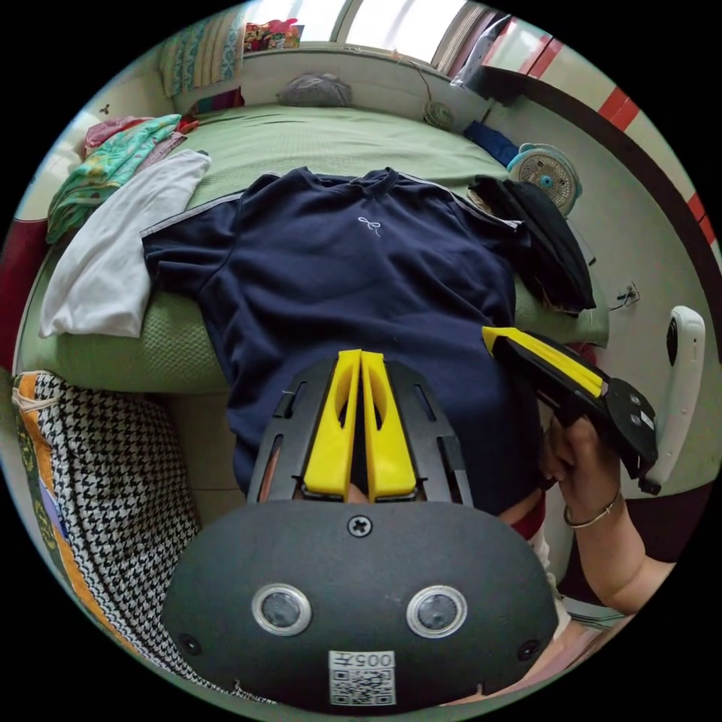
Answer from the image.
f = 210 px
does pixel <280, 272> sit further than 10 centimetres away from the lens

Yes

